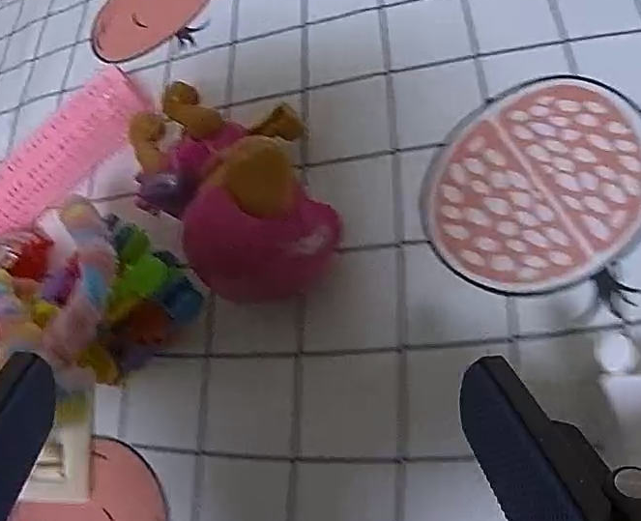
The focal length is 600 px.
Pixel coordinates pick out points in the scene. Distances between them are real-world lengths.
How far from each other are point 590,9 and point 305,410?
149 mm

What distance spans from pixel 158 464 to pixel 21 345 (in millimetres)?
55

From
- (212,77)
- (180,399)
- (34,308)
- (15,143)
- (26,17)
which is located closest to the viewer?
(34,308)

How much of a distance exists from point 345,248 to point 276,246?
0.032m

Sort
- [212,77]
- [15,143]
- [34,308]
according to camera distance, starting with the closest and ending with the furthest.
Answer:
[34,308], [212,77], [15,143]

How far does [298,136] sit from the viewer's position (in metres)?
0.175

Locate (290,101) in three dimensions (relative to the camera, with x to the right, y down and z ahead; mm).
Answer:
(-10, -53, 193)

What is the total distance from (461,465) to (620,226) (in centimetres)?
7.3

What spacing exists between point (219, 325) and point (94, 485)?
6.8 centimetres

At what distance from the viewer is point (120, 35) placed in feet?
0.785

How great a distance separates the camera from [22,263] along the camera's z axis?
194mm

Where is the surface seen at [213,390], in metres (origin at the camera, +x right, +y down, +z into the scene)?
(-0.031, 0.038, 0.169)

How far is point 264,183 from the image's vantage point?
14.0 cm

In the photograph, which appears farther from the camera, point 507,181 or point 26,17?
point 26,17

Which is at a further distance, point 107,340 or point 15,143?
point 15,143

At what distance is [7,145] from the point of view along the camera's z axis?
0.799 ft

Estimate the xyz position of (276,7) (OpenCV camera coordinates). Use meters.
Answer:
(-0.016, -0.096, 0.211)

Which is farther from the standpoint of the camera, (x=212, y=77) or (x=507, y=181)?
(x=212, y=77)

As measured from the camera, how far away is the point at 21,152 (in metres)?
0.203

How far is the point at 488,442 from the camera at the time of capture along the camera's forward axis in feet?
0.352

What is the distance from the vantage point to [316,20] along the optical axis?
201 millimetres

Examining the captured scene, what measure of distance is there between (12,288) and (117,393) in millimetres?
49

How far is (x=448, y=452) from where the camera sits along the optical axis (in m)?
0.141
